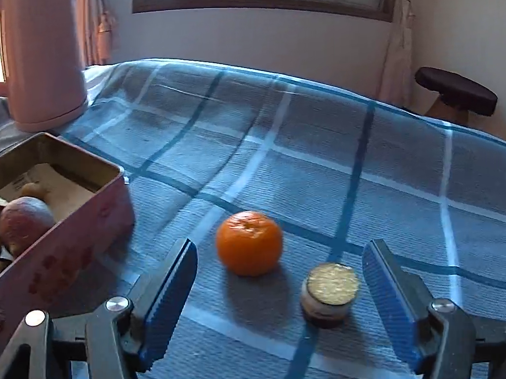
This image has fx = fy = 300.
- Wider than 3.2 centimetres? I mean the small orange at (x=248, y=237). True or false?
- True
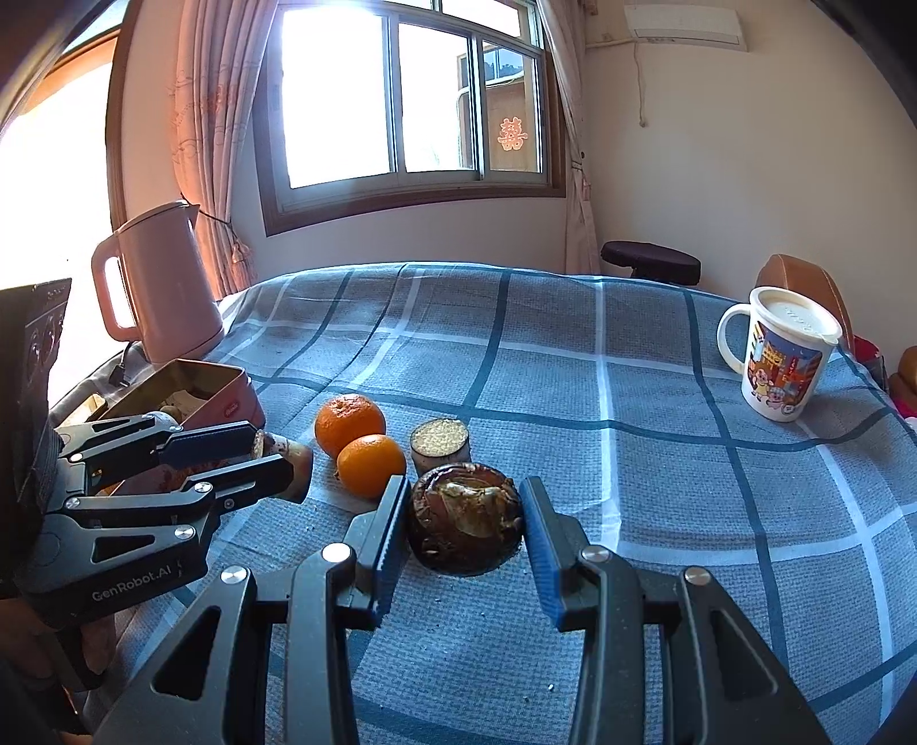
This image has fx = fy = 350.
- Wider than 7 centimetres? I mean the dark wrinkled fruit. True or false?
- False
